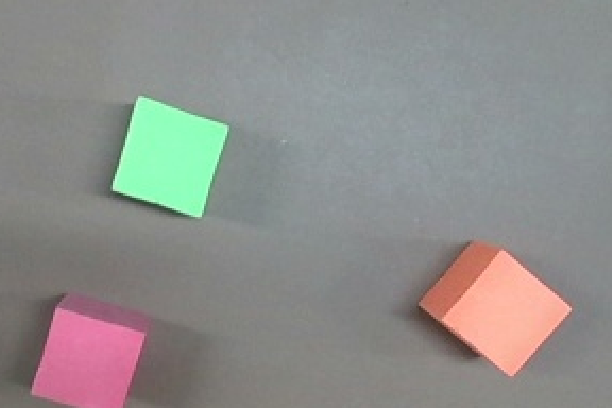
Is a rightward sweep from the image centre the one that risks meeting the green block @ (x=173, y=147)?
no

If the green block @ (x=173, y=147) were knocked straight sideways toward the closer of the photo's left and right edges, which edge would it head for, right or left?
left

